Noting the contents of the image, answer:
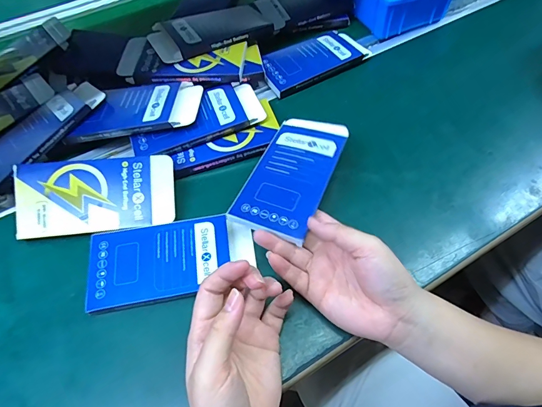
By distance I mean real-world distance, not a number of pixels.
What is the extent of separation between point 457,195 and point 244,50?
324mm

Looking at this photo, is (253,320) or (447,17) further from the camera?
(447,17)

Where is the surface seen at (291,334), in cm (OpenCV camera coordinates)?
(1.9, 11.8, 32.2)

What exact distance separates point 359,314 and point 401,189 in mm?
165

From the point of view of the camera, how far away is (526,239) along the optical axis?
58.2 centimetres

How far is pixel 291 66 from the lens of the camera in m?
0.485

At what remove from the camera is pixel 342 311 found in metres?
0.307

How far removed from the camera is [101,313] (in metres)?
0.333

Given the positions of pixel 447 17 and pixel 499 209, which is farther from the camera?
pixel 447 17

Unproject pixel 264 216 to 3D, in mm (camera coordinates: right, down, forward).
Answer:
(-5, 12, 339)

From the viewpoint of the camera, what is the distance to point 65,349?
32.4 cm

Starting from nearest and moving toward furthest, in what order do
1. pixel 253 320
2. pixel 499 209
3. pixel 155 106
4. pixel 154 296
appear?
pixel 253 320 < pixel 154 296 < pixel 499 209 < pixel 155 106

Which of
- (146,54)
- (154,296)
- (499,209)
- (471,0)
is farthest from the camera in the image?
(471,0)

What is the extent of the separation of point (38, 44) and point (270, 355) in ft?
1.697

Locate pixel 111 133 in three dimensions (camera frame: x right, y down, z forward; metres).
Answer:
(-0.182, -0.081, 0.420)

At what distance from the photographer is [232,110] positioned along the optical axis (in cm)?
42.5

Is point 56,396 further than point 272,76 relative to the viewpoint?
No

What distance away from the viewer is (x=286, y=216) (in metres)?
0.337

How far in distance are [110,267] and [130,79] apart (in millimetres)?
242

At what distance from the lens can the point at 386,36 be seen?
1.695ft

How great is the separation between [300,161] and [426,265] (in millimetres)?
163

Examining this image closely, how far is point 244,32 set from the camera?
0.485 metres

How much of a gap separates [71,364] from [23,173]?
0.199 metres
